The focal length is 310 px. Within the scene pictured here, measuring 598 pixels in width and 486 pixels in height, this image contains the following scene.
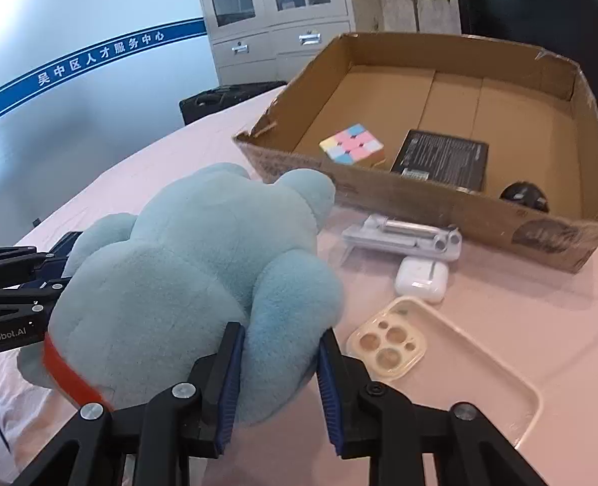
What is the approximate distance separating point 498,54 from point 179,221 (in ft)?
1.754

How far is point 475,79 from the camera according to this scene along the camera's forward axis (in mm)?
412

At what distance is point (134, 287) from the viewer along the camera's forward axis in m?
0.112

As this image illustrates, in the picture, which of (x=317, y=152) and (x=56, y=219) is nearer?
(x=317, y=152)

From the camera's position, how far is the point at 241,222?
144mm

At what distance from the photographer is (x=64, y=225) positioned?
45.8cm

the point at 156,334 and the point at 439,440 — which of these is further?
the point at 156,334

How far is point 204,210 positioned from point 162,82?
5.050ft

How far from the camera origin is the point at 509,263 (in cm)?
25.0

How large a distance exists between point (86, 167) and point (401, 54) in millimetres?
1371

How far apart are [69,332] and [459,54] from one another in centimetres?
59.8

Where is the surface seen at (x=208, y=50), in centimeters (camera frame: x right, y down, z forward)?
(-48.7, -107.0, 141.5)

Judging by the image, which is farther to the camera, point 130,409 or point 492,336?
point 492,336

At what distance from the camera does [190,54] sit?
53.09 inches

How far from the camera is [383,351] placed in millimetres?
204

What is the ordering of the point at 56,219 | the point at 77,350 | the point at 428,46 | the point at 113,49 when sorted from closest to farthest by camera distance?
the point at 77,350 → the point at 428,46 → the point at 56,219 → the point at 113,49

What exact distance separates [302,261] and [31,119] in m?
1.403

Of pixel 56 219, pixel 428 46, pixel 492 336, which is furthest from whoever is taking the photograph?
pixel 56 219

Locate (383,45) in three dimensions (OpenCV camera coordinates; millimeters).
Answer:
(161, -361, 466)

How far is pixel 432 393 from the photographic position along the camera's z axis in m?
0.176

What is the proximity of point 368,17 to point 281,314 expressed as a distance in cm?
143.2

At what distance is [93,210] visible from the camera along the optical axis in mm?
479

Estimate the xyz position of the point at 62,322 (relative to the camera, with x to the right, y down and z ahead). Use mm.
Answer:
(-101, 35, 101)
